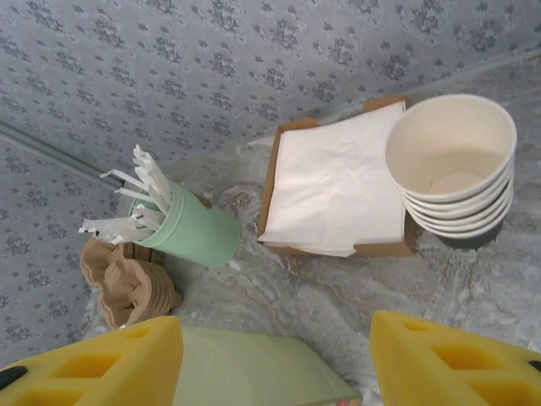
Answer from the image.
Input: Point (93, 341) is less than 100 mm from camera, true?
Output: yes
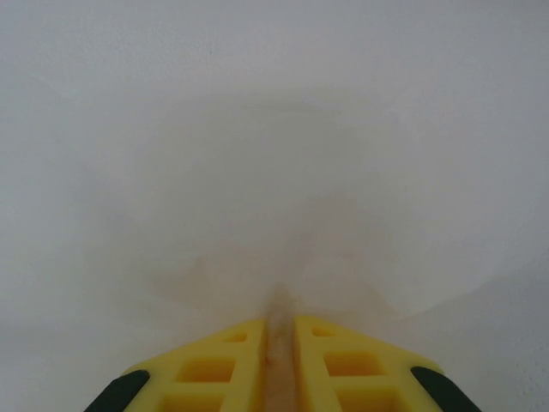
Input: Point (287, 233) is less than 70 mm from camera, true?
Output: no
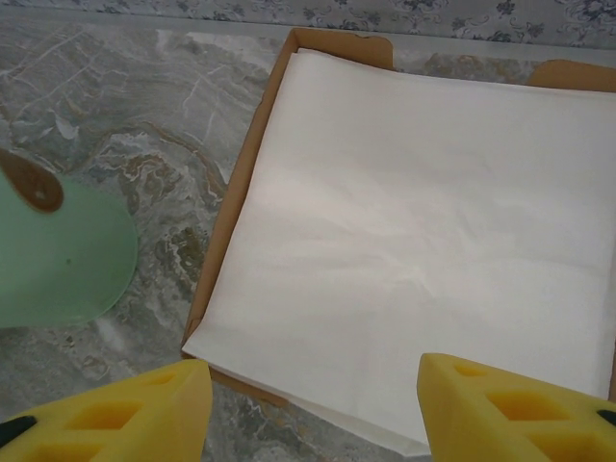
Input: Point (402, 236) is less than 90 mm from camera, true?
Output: no
